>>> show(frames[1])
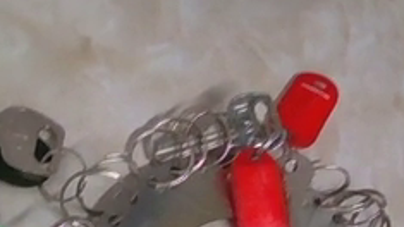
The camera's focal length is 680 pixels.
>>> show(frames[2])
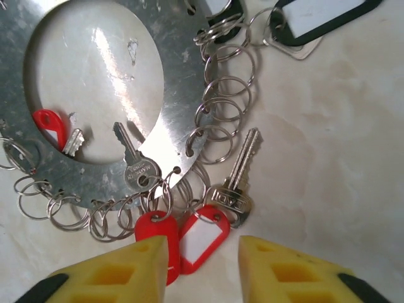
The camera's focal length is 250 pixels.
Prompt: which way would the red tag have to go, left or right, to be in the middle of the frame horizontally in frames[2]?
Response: Right

